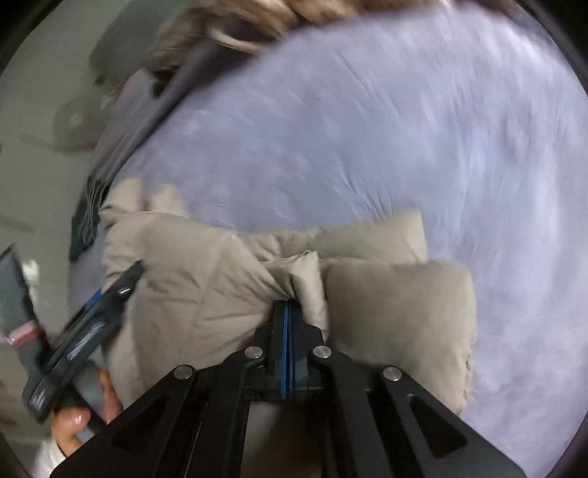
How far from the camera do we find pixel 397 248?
0.12 metres

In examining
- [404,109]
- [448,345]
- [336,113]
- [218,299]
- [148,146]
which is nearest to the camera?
[448,345]

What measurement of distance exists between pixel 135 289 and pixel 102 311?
34 mm

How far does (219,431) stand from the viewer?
4.2cm

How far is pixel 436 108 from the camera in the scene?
0.481 feet

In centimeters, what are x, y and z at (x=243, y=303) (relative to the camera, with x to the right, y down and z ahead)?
(-2.5, 2.8, 12.5)

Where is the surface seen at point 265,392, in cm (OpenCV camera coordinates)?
(-0.8, 4.5, 6.3)

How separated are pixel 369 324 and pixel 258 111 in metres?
0.29

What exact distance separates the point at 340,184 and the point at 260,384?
0.17 m

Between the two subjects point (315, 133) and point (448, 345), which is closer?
point (448, 345)

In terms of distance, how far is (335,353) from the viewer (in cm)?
7.5

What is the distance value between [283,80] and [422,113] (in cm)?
21.0

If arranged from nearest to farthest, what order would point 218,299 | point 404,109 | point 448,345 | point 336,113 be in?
point 448,345 < point 218,299 < point 404,109 < point 336,113

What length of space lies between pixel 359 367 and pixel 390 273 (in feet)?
0.15

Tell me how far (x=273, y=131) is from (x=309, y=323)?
0.22 meters

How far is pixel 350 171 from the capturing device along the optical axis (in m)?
0.18

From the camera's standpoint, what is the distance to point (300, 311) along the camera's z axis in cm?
10.6

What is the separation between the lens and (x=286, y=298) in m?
0.12

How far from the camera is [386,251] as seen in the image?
4.56 inches

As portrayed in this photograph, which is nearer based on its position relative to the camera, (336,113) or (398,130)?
(398,130)

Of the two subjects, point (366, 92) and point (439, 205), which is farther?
point (366, 92)

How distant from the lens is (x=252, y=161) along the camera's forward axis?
0.795 feet

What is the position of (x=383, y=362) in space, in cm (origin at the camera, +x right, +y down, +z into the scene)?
(3.8, 4.4, 7.8)
